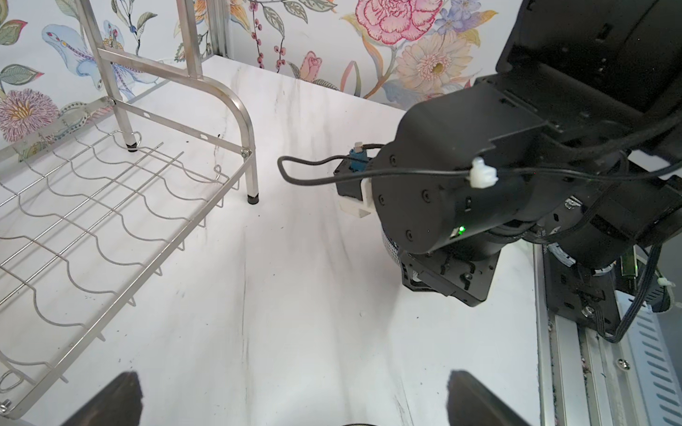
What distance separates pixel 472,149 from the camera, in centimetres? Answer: 14.0 cm
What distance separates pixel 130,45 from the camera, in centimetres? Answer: 57.8 cm
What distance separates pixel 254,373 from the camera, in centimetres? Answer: 29.4 cm
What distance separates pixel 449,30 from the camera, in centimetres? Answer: 63.3 cm
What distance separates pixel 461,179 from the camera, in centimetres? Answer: 14.8 cm
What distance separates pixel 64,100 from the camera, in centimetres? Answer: 48.6 cm
